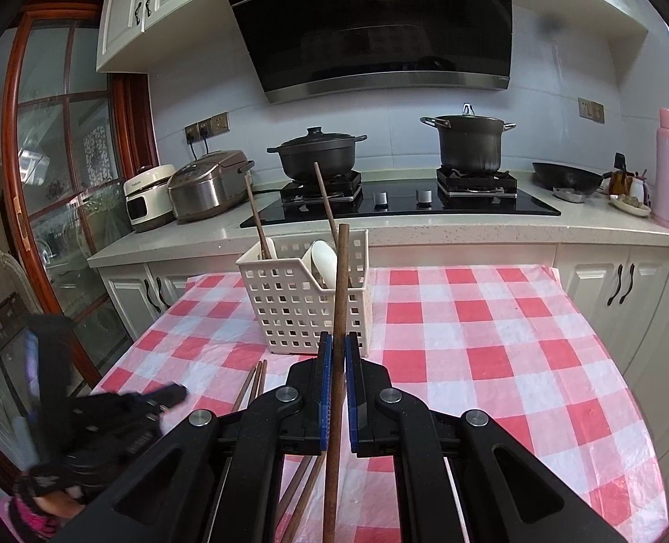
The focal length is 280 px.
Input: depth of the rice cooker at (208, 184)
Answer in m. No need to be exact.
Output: 0.80 m.
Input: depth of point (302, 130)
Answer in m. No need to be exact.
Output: 1.01 m.
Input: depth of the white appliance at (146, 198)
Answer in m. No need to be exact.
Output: 0.86 m.
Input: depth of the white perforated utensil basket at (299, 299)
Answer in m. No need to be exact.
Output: 0.32 m.
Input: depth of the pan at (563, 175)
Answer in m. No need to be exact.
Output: 0.67 m.
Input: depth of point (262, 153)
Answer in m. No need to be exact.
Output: 1.08 m.
